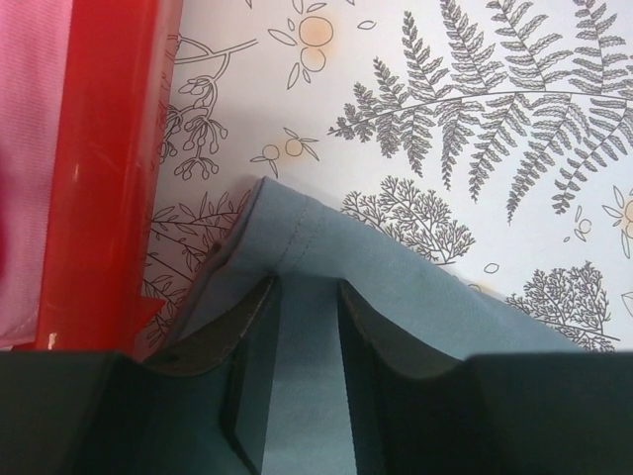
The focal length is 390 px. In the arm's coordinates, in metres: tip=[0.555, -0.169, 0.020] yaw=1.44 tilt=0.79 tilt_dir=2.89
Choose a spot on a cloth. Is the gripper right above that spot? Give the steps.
Cloth: at (289, 237)
Going straight down, the gripper lands at: (305, 288)
Offset right in the image ~ -0.006 m
Offset up in the image ~ 0.020 m
Image right, in the arm's axes = (cos(yaw), sin(yaw)) = (cos(1.44), sin(1.44)) = (0.130, 0.991)
Image up, in the arm's axes = (-sin(yaw), cos(yaw)) = (-0.991, 0.130)
Move = offset right * image right + offset up * image up = -0.006 * (0.130, 0.991) + 0.020 * (-0.991, 0.130) = (-0.021, -0.003) m
Target = tip + move = (0.555, -0.169) + (-0.021, -0.003) = (0.534, -0.172) m
Length of the move = sqrt((-0.021)**2 + (-0.003)**2) = 0.021 m
Lined up (within 0.02 m)? 0.021 >= 0.02, so no
